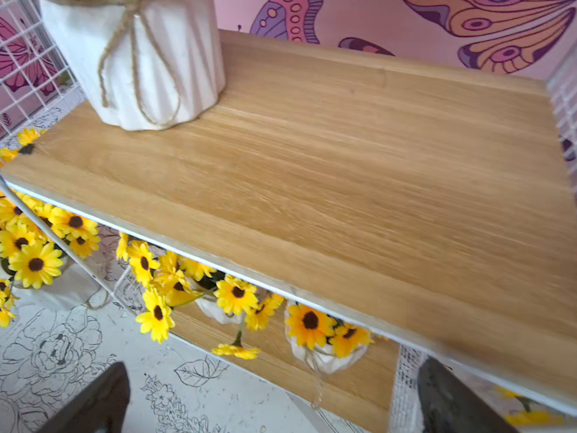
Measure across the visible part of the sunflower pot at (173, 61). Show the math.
Physical size ≈ 8.4 cm
Edges: (57, 46), (216, 23)
Apparent size = √((216 - 57)² + (46 - 23)²) = 161 px
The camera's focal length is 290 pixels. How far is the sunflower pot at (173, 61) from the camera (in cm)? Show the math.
Distance = focal length · physical size / apparent size = 290 · 8.4 / 161 = 15.1 cm
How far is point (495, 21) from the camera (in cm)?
36.4
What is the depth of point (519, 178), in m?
0.150
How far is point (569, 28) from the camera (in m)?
0.341
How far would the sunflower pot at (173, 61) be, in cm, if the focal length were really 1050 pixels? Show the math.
Distance = focal length · physical size / apparent size = 1050 · 8.4 / 161 = 54.8 cm
